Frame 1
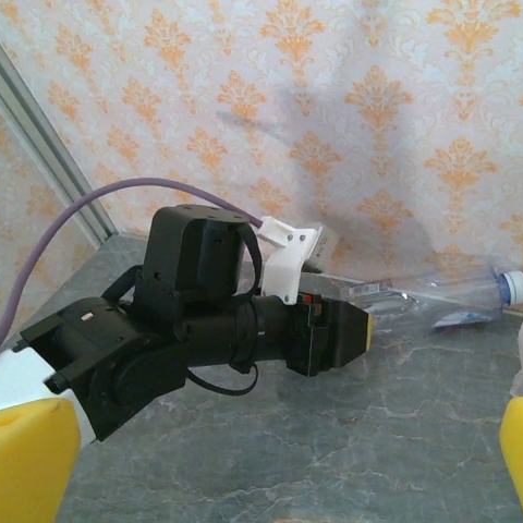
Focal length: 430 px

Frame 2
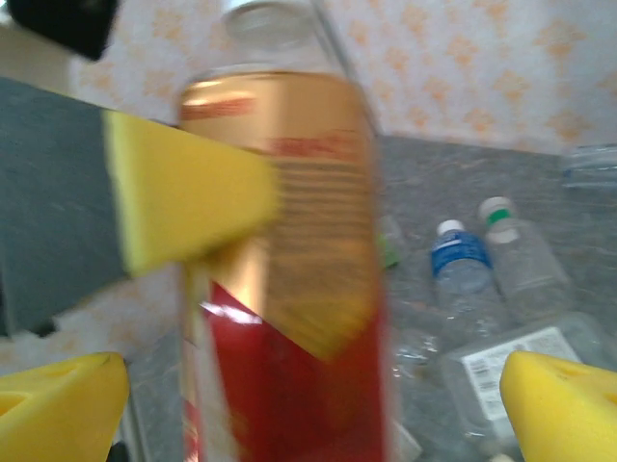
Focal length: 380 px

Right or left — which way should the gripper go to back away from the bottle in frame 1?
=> Left
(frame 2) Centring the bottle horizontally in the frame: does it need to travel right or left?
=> Left
